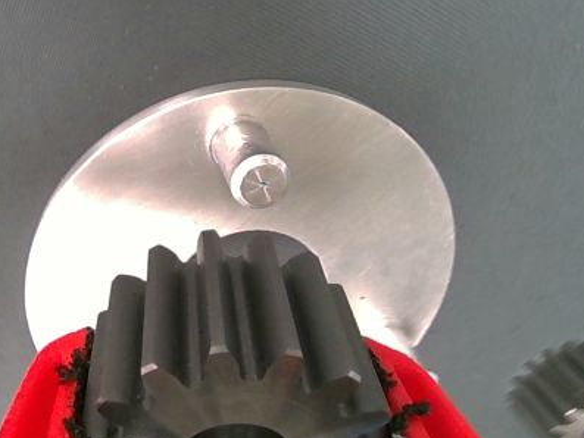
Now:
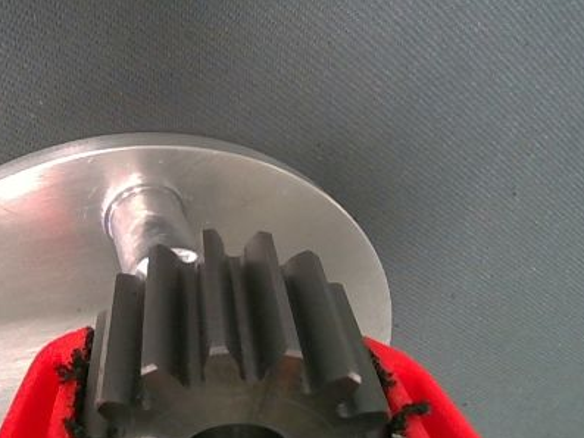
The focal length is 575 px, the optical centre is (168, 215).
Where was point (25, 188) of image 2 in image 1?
[148, 131]
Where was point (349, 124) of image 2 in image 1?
[395, 56]
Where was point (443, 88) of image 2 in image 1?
[473, 17]
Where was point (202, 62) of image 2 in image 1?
[270, 22]
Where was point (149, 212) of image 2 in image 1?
[241, 139]
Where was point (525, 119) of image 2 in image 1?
[555, 34]
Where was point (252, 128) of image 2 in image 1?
[315, 69]
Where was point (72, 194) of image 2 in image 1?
[184, 132]
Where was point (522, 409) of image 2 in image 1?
out of view
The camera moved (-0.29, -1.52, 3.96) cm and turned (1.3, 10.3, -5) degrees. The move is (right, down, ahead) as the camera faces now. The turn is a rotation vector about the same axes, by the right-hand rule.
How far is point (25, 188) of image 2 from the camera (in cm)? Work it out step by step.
Match in image 1: (148, 131)
Lens distortion: small
Corrected for the turn = (148, 131) rotated by (-1.3, -10.3, 5) degrees = (50, 137)
Shift in y = 137 - 188 = -51 px
Pixels from centre = 137 - 215 = -78 px
Depth = (focal length × move down - pixels from centre × move ahead) / shift = (575 × (-1.52) - (-78) × 3.96) / (-51) = (-874 - (-308.88)) / (-51) = -565.12 / (-51) = 11.1 cm
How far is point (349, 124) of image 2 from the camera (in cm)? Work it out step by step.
Match in image 1: (395, 56)
Lens distortion: small
Corrected for the turn = (395, 56) rotated by (-1.3, -10.3, 5) degrees = (293, 93)
Shift in x = 293 - 349 = -56 px
Pixels from centre = 293 - 168 = 125 px
Depth = (focal length × move right - pixels from centre × move ahead) / shift = (575 × (-0.29) - 125 × 3.96) / (-56) = (-166.75 - 495) / (-56) = -661.75 / (-56) = 11.8 cm
